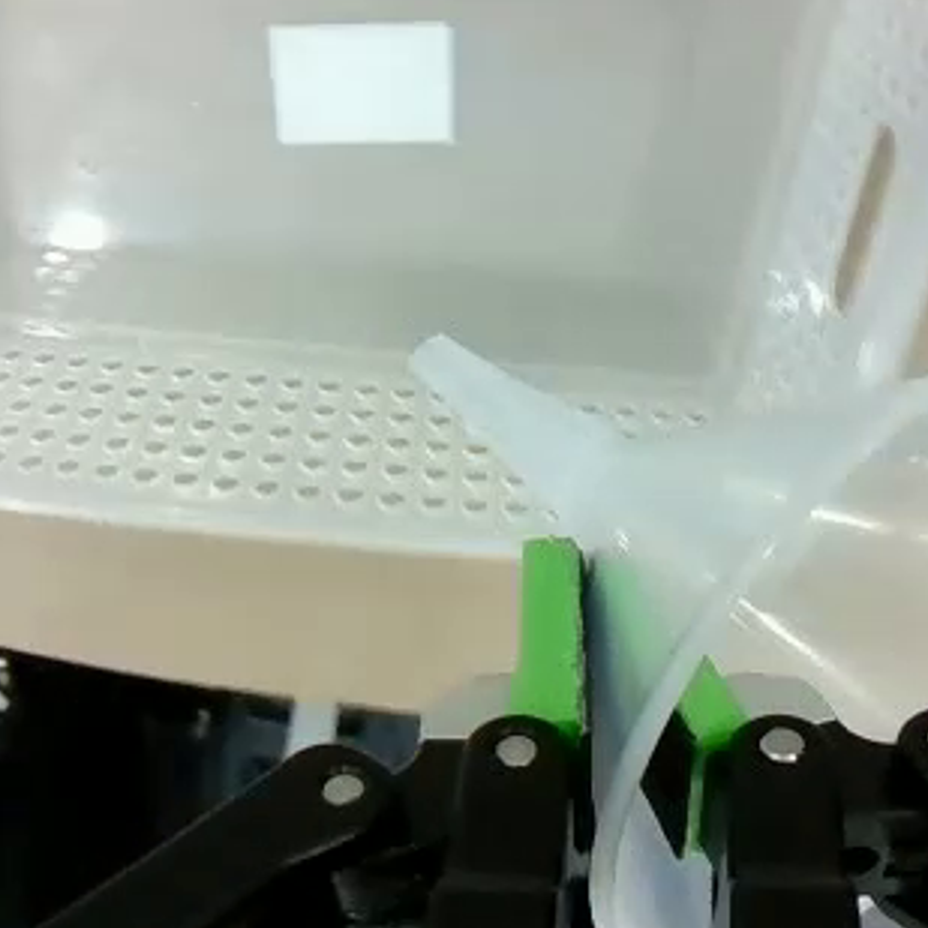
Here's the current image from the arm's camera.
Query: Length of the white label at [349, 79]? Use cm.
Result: 5.2 centimeters.
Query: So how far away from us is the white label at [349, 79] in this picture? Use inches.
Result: The camera is 11.9 inches from the white label at [349, 79].
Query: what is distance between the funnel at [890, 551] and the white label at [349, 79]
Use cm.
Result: approx 20.9 centimeters
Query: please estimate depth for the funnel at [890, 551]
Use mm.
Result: About 164 millimeters from the camera.
